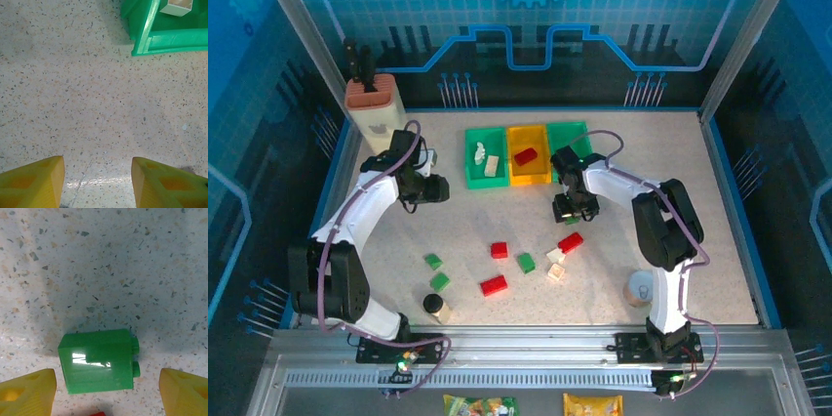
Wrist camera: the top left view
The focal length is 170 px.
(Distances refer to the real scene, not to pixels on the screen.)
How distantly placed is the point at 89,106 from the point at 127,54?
0.272 feet

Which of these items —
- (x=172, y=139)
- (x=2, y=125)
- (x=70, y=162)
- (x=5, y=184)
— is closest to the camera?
(x=5, y=184)

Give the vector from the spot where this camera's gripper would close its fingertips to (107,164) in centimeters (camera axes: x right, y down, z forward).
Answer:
(0.8, 4.6, 13.1)

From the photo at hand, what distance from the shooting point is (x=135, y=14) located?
183 mm

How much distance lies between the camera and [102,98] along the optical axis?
21.6 cm

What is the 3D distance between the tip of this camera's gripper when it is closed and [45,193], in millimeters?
36

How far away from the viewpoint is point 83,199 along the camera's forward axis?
22.0cm

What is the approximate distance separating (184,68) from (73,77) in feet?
0.504

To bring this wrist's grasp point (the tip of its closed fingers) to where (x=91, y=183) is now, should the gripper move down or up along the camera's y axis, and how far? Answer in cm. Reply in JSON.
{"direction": "down", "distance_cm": 7.0}

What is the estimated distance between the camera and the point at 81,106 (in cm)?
21.0

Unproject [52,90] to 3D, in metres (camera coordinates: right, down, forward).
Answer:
(-0.062, -0.016, 0.201)

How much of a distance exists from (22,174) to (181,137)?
231 mm

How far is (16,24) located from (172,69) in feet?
0.667

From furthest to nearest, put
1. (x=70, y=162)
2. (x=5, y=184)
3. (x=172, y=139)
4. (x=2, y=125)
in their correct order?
(x=172, y=139) > (x=70, y=162) > (x=2, y=125) > (x=5, y=184)

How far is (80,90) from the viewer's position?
20.8 centimetres

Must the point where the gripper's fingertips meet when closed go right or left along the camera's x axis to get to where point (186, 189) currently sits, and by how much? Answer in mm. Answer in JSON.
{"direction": "right", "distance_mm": 34}

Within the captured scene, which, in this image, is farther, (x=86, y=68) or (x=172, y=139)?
(x=172, y=139)

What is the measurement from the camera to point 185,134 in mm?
247

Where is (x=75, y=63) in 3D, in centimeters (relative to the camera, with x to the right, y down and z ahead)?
(-3.5, -5.0, 20.5)

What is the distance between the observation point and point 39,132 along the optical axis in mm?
201

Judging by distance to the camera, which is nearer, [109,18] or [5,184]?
[5,184]

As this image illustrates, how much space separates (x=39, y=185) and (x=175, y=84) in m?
0.223

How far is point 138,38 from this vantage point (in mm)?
174

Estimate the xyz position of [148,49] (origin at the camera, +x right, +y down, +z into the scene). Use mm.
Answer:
(48, -59, 186)

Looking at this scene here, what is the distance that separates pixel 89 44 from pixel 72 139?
0.393 ft

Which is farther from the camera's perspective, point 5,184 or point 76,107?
point 76,107

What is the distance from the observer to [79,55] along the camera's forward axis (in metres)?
0.205
